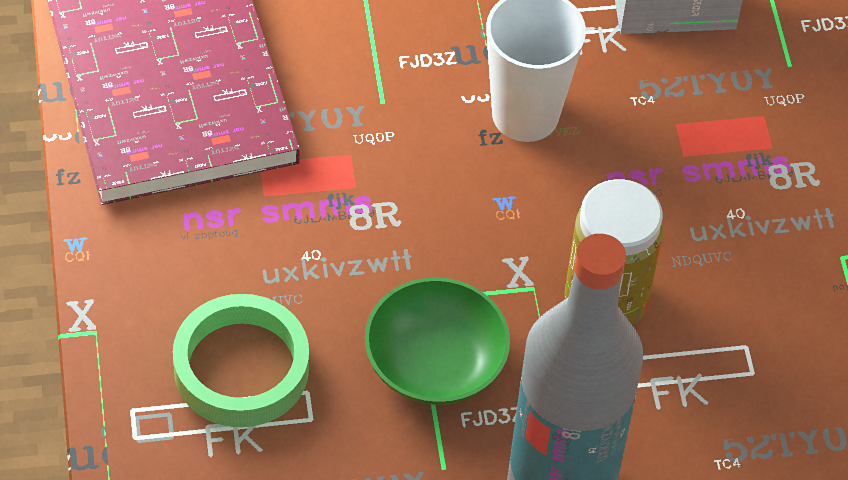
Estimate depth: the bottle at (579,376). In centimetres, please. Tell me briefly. It's roughly 169 cm from the lens.
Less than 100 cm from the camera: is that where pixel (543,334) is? No
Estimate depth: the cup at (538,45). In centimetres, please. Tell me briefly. The camera is 202 cm from the cup at (538,45).
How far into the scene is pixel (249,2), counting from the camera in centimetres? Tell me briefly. About 208 cm from the camera.
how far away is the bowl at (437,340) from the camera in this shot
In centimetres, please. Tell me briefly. The depth is 193 cm.
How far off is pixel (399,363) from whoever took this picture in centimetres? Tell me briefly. 192 cm, roughly.
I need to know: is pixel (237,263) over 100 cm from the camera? Yes
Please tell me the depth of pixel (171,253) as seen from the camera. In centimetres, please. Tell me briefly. Depth: 197 cm.
